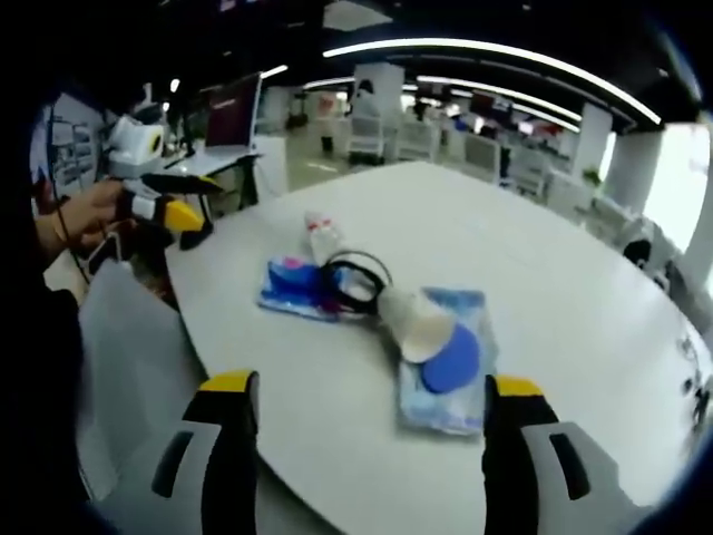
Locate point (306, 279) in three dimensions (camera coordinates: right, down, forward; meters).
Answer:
(-0.092, 0.012, 0.351)

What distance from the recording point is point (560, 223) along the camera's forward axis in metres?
0.682

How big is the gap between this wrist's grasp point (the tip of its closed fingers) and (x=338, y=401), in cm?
13.7

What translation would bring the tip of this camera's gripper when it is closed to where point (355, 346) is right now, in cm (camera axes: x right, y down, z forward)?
(-2.6, 3.8, 15.7)

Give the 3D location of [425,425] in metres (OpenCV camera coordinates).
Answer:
(0.054, 0.145, 0.184)

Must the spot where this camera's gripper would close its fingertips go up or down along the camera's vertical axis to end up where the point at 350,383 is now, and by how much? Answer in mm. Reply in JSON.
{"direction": "down", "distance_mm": 71}

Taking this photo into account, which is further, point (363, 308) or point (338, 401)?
point (363, 308)

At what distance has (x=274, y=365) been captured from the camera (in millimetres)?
253

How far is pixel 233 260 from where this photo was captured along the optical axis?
40.0 cm

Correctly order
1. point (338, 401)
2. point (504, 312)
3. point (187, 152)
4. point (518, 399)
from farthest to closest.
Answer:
point (187, 152) → point (504, 312) → point (338, 401) → point (518, 399)

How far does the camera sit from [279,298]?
0.326 m

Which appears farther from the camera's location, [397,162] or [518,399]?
[397,162]

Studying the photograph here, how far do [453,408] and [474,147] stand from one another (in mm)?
2258

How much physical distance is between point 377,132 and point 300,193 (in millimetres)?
2529

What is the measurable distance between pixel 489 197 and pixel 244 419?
0.917 meters

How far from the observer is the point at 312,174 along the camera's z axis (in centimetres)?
315.2

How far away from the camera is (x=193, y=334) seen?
26.5 cm

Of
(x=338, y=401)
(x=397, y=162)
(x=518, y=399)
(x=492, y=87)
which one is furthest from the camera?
(x=492, y=87)

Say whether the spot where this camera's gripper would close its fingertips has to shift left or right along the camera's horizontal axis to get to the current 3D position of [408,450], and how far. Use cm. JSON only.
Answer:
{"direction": "right", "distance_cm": 3.0}

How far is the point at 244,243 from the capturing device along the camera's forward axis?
0.443m

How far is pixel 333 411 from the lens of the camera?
21.7cm

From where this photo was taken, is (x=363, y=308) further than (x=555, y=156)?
No

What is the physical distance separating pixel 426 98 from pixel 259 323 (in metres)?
3.765

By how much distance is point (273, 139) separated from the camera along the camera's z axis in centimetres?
172.2

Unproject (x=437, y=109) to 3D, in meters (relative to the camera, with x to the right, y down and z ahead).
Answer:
(1.039, -2.414, 2.811)

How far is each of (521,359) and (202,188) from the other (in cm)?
52.7

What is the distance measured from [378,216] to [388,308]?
0.337 meters
